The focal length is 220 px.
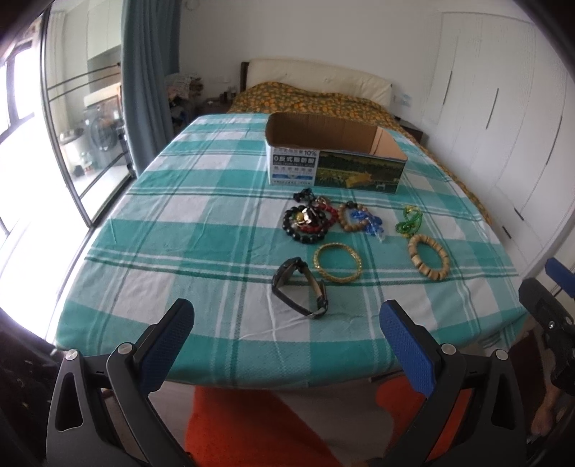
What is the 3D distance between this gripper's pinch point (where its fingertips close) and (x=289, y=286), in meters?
0.141

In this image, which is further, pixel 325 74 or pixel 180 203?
pixel 325 74

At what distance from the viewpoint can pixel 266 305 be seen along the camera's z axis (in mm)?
248

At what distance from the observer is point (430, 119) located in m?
2.136

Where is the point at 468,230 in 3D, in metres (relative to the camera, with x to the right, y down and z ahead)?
(0.419, -0.018, 0.383)

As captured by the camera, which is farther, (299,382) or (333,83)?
(333,83)

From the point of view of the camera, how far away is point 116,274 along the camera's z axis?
0.248 metres

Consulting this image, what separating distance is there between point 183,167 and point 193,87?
2.228 metres

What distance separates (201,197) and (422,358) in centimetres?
39.6

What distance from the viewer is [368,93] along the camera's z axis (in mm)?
2025

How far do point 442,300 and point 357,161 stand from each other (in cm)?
28.3

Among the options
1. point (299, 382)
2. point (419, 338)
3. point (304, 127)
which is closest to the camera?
point (419, 338)

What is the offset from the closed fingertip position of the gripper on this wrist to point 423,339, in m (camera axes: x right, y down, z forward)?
(0.057, 0.007, -0.059)

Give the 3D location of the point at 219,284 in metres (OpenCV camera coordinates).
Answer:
(-0.082, 0.058, 0.261)

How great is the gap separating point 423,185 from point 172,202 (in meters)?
0.590

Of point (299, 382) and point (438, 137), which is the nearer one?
point (299, 382)

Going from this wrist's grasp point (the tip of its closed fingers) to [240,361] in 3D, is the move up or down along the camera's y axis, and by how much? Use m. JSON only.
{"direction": "down", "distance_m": 0.091}

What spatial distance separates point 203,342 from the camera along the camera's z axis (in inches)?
8.17

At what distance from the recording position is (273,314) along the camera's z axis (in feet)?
0.789

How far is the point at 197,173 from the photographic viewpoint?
1.440ft

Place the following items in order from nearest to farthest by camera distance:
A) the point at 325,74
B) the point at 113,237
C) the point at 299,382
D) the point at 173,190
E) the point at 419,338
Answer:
the point at 419,338 < the point at 299,382 < the point at 113,237 < the point at 173,190 < the point at 325,74

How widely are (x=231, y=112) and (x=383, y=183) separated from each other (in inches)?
72.00

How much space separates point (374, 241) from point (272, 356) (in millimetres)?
234

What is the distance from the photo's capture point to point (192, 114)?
2.024m

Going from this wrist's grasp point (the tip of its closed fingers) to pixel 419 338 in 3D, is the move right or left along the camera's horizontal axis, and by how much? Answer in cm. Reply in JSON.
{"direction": "right", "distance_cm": 5.6}

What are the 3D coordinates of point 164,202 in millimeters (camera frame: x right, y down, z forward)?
(-223, -66, 364)

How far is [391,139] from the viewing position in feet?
1.500
